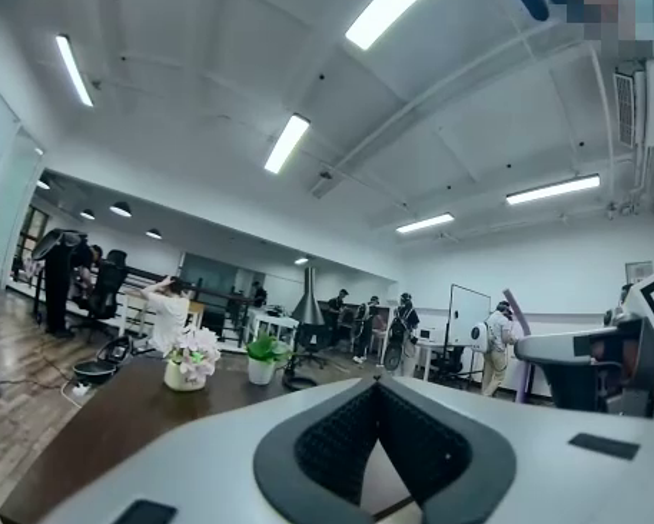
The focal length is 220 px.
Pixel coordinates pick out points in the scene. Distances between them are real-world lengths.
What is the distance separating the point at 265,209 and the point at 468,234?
4158 millimetres

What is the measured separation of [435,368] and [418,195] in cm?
329.7

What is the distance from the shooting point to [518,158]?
2.108 meters

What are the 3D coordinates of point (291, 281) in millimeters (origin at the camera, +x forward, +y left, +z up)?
(6279, 1036, -550)

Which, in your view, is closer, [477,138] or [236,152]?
[477,138]

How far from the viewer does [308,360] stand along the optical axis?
394.0 cm

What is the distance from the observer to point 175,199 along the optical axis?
3.477 metres

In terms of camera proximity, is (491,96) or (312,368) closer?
(491,96)

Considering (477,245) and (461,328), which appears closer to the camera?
(461,328)

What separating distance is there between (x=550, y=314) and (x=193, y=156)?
695.0 centimetres

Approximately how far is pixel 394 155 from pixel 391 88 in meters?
1.110

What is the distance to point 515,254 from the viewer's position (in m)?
3.164

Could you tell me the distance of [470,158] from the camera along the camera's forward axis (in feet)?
8.266

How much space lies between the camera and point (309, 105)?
8.851 feet

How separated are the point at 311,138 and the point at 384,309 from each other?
13.987 ft

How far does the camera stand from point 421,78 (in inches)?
72.22

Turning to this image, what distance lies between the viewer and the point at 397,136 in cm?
259.5

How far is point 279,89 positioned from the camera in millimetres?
2550

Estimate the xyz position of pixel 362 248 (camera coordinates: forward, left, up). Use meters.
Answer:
(5.100, -0.843, 0.331)

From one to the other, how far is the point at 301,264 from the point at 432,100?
5129 millimetres

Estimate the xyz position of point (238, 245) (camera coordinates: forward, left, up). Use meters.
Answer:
(5.801, 2.389, 0.448)

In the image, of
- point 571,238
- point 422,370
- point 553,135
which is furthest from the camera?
point 422,370

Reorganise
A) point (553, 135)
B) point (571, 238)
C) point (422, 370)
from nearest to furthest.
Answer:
1. point (553, 135)
2. point (571, 238)
3. point (422, 370)
